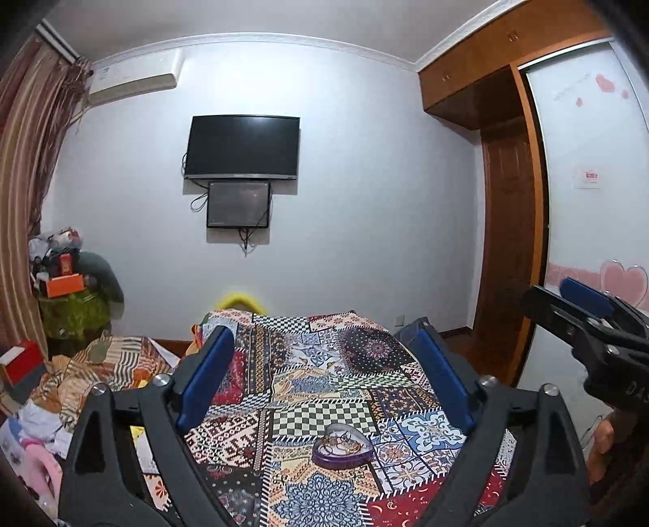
camera depth of the surface at (348, 253) (feet):
5.7
camera depth of the surface at (190, 67) (feet):
4.1
camera depth of the surface at (400, 447) (feet):
1.2
